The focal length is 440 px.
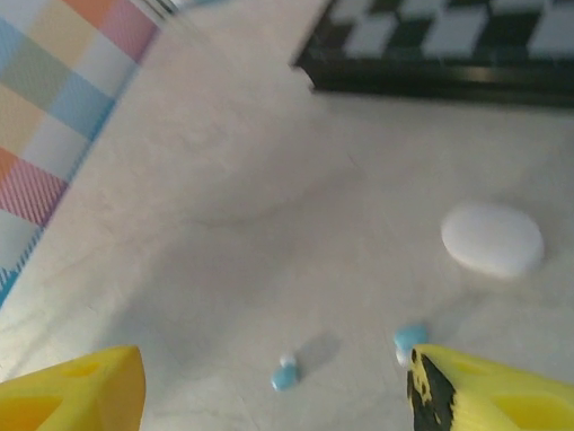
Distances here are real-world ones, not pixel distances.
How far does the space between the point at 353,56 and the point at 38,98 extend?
1.870 feet

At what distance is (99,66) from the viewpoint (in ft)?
2.543

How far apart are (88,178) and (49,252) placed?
0.127m

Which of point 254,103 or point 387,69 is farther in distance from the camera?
point 254,103

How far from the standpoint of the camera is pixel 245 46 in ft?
1.936

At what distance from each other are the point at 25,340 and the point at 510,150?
0.617 meters

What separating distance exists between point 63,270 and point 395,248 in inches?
18.88

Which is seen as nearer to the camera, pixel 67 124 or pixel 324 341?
pixel 324 341

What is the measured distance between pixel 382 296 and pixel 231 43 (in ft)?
1.448

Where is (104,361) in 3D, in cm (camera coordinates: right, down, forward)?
(-3.4, 2.7, 8.1)

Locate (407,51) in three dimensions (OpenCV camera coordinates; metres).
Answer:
(0.099, -0.135, 0.363)

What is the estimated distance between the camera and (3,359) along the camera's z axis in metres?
0.596

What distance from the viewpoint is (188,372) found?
0.402m

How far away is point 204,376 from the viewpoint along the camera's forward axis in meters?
0.390

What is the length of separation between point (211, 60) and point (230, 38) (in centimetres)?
4.1

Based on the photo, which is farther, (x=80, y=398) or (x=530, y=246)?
(x=530, y=246)

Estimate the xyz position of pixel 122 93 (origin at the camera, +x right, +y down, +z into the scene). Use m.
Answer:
(-0.311, -0.232, 0.816)

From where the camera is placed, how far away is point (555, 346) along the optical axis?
0.259 metres

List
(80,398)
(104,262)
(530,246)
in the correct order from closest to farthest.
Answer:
1. (80,398)
2. (530,246)
3. (104,262)

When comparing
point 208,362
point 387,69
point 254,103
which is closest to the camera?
point 387,69

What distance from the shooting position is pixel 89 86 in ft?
2.520

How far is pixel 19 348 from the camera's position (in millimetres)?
585

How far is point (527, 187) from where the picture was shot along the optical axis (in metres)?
0.305
